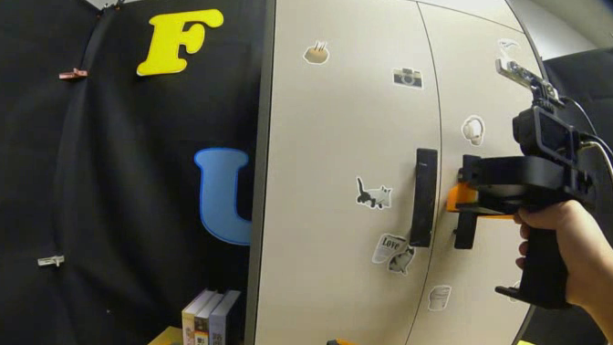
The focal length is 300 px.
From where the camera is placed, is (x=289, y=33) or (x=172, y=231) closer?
(x=289, y=33)

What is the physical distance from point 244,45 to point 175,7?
34.1 centimetres

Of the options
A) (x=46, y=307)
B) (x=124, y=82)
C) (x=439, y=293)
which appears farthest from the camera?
(x=124, y=82)

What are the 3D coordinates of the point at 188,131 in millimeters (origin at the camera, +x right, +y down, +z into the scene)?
(-348, -147, 820)

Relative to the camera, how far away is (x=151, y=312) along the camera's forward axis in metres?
0.776

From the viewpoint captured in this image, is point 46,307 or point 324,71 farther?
point 46,307

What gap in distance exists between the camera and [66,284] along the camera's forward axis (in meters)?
0.630

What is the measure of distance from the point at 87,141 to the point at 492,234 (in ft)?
3.498

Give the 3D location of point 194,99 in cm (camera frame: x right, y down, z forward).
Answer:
(-33.0, -26.2, 82.6)

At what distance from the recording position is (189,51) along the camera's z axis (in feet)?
2.719

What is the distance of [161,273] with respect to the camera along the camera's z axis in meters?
0.782

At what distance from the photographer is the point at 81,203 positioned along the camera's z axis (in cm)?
71.0

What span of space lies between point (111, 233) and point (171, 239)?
8.25 inches

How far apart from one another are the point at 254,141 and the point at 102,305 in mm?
821

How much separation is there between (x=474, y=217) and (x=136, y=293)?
966 millimetres

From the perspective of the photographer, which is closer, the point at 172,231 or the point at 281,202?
the point at 281,202

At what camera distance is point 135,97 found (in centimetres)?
79.5

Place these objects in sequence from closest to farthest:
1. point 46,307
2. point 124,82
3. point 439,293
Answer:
point 439,293 < point 46,307 < point 124,82

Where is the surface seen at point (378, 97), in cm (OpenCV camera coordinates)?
(11.0, -12.9, 41.8)

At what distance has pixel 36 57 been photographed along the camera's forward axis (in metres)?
0.518

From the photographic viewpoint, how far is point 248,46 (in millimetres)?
854

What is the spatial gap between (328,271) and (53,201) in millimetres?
828

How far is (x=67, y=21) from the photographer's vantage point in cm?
61.1
